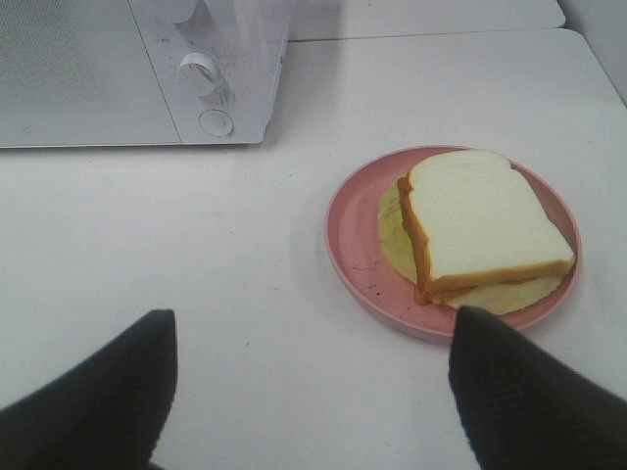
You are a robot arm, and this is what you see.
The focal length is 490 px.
Prompt: Where should a highlight box go to cover the round button @ <217, 122>, left or right?
A) left B) right
Response: A

Prompt: Should a planner that only sees the left half of the picture be able to grasp the round button @ <217, 122>?
A) no B) yes
Response: B

